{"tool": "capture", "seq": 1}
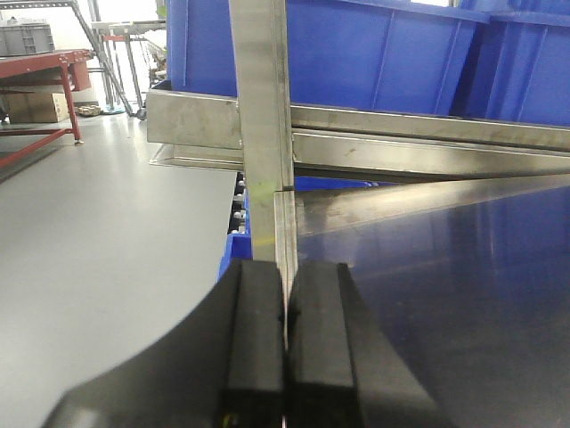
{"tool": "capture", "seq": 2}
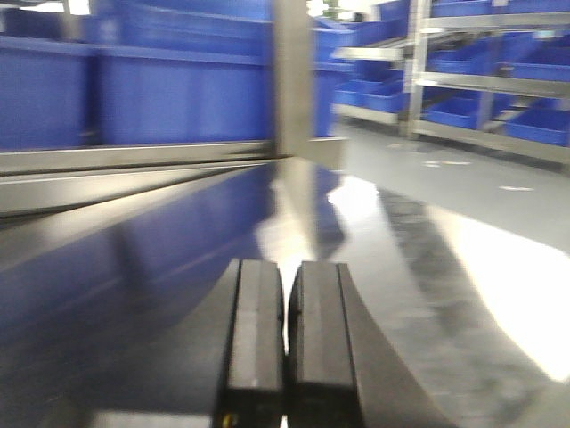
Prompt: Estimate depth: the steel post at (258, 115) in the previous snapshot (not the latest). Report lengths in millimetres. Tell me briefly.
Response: It's roughly 534 millimeters from the lens.

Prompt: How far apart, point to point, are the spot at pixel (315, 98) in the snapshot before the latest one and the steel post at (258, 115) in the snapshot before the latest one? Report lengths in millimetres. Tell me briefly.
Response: I'd say 160 millimeters.

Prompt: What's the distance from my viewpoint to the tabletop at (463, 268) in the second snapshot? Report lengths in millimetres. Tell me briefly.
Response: Somewhere near 412 millimeters.

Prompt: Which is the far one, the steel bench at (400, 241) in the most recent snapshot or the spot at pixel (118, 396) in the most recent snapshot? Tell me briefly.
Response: The steel bench at (400, 241) in the most recent snapshot is the more distant one.

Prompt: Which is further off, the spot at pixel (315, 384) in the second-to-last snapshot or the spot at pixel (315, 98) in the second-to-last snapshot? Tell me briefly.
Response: The spot at pixel (315, 98) in the second-to-last snapshot is deeper.

